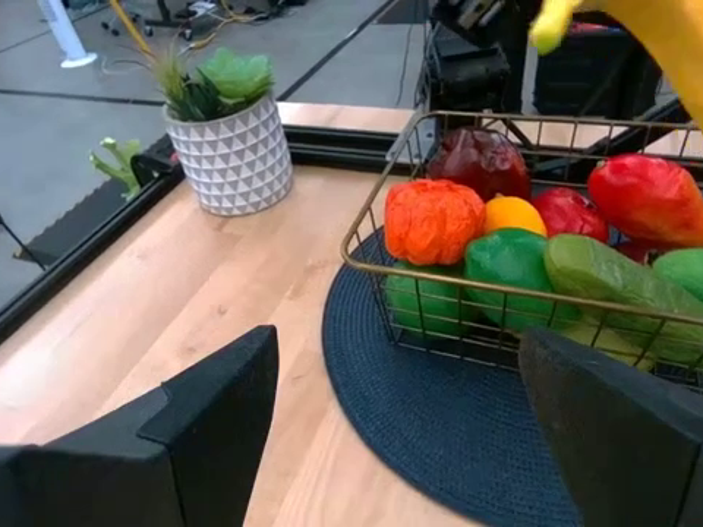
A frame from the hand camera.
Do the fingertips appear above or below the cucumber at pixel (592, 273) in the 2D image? below
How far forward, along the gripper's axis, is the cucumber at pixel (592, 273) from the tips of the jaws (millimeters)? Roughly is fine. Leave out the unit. 153
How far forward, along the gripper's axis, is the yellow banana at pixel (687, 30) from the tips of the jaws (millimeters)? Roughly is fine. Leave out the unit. 172
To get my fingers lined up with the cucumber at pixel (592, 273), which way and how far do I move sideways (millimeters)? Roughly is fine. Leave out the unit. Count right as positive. +123
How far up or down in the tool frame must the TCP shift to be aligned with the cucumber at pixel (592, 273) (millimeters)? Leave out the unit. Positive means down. +38
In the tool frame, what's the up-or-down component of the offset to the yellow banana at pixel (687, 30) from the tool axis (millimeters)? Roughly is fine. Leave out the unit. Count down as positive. -88
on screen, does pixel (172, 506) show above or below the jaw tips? below
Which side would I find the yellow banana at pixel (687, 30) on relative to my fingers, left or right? right
